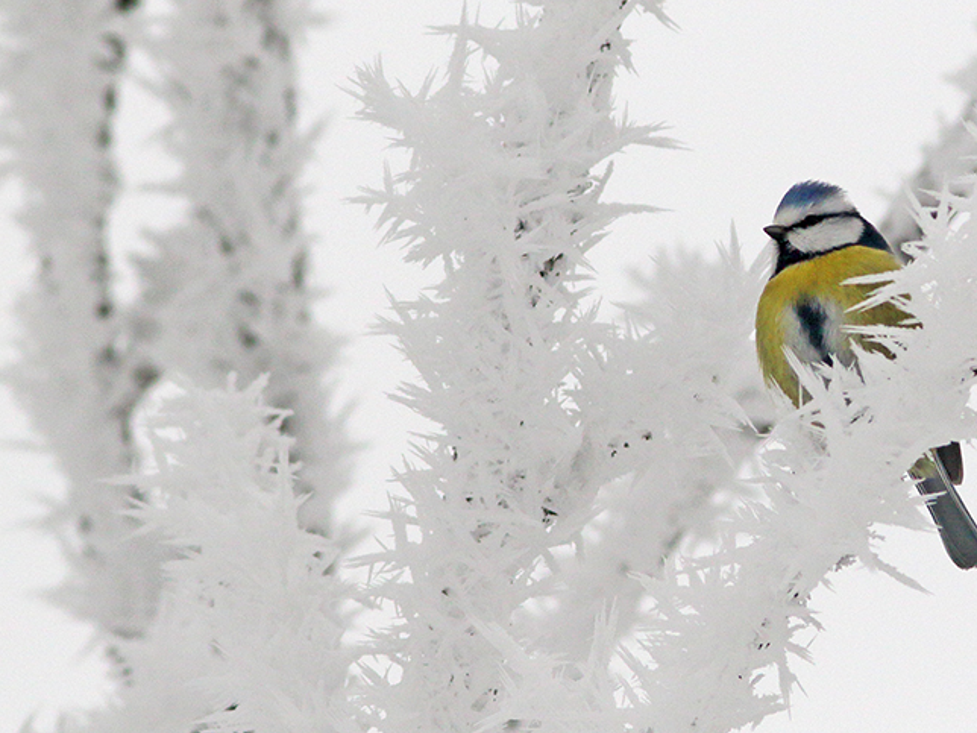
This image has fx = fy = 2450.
Quick one: depth of the bird perched on branch at x=823, y=336 (millimeters)?
About 660 mm.

what is distance between the bird perched on branch at x=823, y=336 and the point at x=841, y=486
(in millimeters)
About 186 mm.

What's the camera's distance to the point at x=492, y=419 (millimeters)?
About 527 mm.

